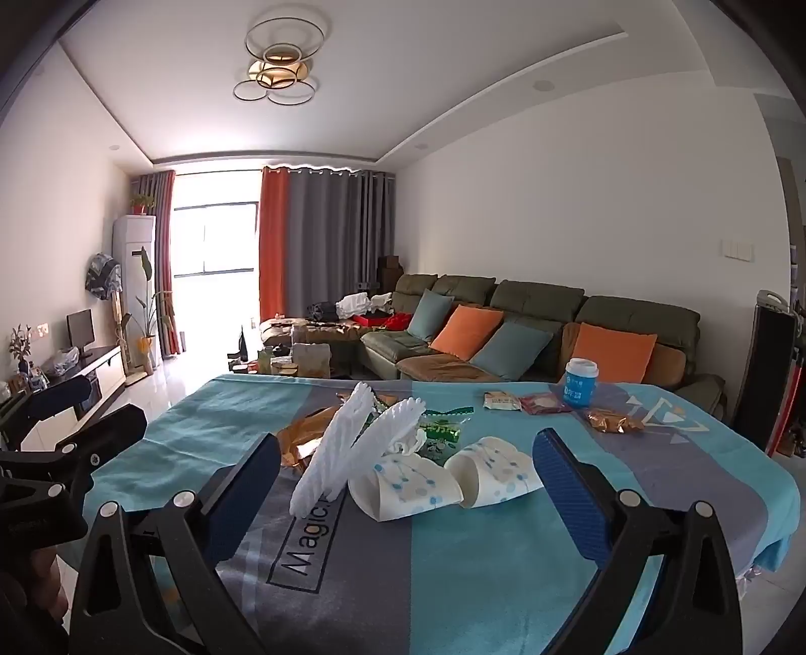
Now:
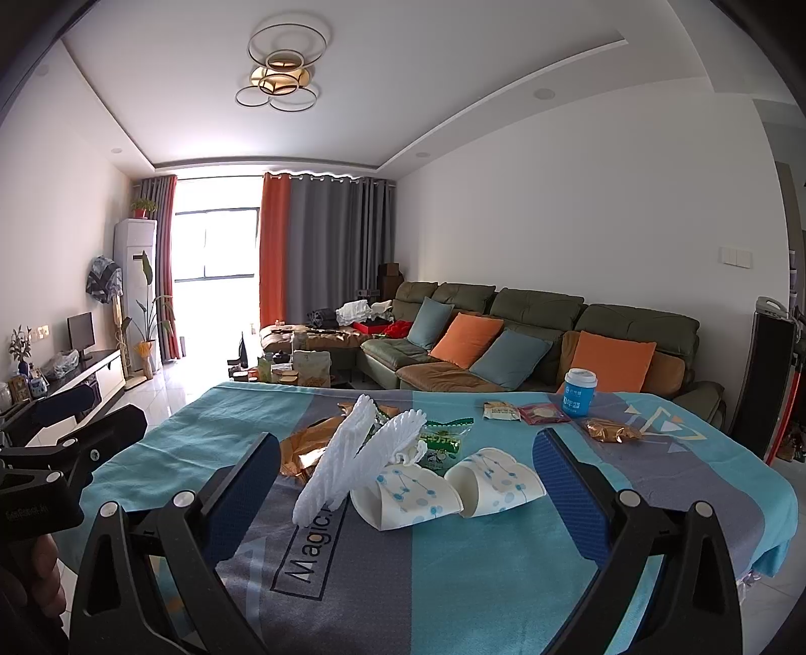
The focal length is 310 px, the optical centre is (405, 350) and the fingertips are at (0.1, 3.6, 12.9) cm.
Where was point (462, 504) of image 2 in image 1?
[462, 494]
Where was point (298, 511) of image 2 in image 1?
[296, 502]
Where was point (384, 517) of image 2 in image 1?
[382, 507]
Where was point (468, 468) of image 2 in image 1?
[469, 458]
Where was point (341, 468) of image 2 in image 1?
[339, 457]
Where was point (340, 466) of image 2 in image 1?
[337, 455]
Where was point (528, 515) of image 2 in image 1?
[529, 505]
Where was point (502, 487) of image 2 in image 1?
[504, 477]
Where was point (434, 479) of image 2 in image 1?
[434, 469]
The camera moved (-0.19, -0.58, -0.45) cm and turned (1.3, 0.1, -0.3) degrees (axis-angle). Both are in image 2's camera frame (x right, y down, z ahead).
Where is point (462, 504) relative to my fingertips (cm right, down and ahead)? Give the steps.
Match in image 1: (462, 494)
Lens distortion: too large to triangulate
Estimated depth ≈ 24.5 cm
Right of the camera ≈ 5.0 cm
Down from the camera ≈ 13.5 cm
Offset = (right, down, depth) - fingertips = (5.0, 13.5, 24.5) - (0.1, 3.6, 12.9) = (4.9, 9.9, 11.6) cm
Between the fingers? no
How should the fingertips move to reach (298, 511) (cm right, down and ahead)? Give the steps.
Match in image 1: (296, 502)
Lens distortion: too large to triangulate
Estimated depth ≈ 23.1 cm
Right of the camera ≈ -9.3 cm
Down from the camera ≈ 14.0 cm
Offset = (right, down, depth) - fingertips = (-9.3, 14.0, 23.1) - (0.1, 3.6, 12.9) = (-9.4, 10.4, 10.2) cm
Between the fingers? no
